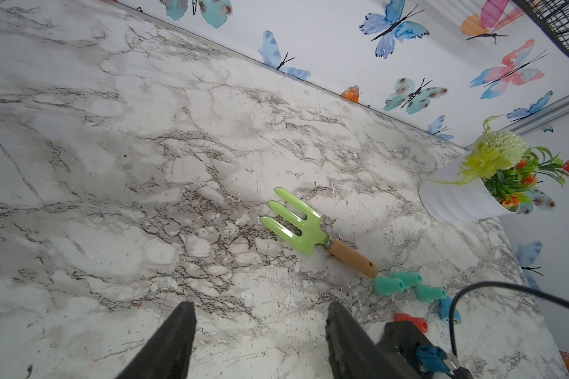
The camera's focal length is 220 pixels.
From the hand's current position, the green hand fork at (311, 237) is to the right.
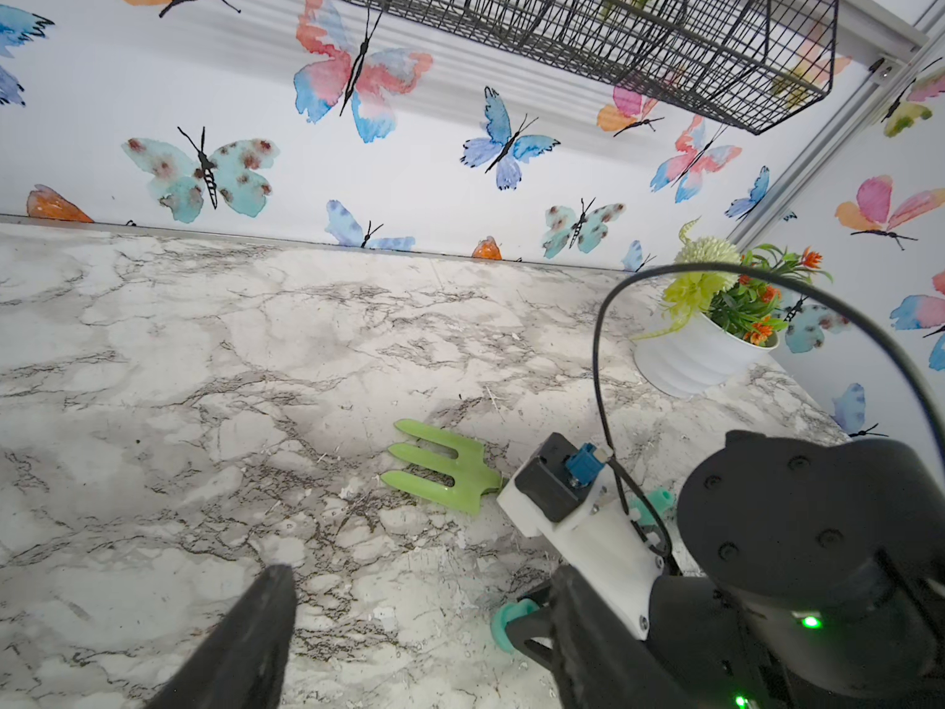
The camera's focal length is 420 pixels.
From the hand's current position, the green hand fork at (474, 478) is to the right.
